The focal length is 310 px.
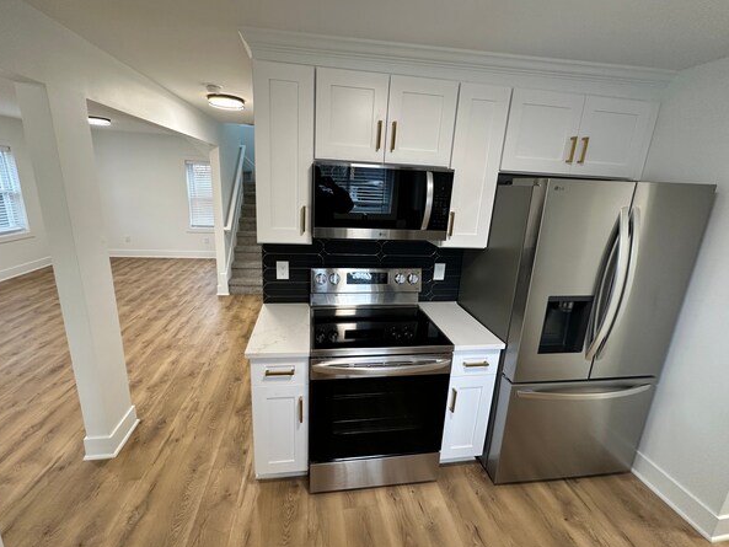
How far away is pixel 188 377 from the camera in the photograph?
9.19 ft

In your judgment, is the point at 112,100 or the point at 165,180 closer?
the point at 112,100

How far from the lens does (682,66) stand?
1.77m

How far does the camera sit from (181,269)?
588 centimetres

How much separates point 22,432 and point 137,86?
256 centimetres

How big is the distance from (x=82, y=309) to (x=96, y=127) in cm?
556

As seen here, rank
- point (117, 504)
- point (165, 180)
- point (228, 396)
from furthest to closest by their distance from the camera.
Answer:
point (165, 180) → point (228, 396) → point (117, 504)

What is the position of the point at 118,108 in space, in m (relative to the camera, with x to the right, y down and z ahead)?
(-1.65, -1.11, 2.03)

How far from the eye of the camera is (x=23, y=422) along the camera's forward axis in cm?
219

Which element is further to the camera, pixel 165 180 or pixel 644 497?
pixel 165 180

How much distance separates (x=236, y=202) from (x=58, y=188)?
379 centimetres

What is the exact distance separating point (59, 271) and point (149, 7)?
4.61 ft

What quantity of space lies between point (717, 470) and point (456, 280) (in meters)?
1.65

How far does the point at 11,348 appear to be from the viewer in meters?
3.05

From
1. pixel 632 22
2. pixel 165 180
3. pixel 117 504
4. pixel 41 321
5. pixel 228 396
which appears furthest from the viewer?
pixel 165 180

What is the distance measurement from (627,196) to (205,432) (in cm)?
294

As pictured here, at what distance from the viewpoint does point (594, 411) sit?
6.34ft

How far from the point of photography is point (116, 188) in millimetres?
6089

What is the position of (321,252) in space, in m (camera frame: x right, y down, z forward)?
(-0.30, -0.15, 2.14)

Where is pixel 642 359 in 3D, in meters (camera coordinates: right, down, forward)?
(1.63, 0.50, 1.91)

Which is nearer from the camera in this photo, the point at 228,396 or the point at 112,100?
the point at 112,100

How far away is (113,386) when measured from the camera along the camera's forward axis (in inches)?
78.5

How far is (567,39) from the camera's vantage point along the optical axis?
4.95 feet
